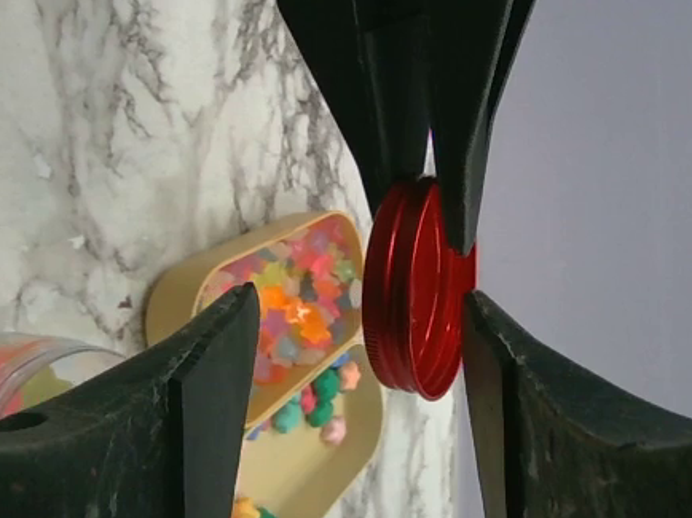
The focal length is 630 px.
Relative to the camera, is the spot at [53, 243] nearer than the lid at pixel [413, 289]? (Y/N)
N
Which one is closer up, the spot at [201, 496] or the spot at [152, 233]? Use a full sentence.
Weighing the spot at [201, 496] against the spot at [152, 233] for camera distance, the nearer is the spot at [201, 496].
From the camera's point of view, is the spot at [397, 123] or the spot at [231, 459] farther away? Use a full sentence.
Between the spot at [231, 459] and the spot at [397, 123], the more distant from the lens is the spot at [397, 123].
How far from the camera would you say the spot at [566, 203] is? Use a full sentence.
Measured from the camera, the spot at [566, 203] is 73.8 centimetres away.
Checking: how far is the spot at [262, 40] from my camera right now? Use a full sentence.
The spot at [262, 40] appears at a camera distance of 45.6 centimetres.
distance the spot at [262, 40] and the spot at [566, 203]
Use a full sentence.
From the spot at [262, 40] to the spot at [566, 203] it is 44.3 centimetres.
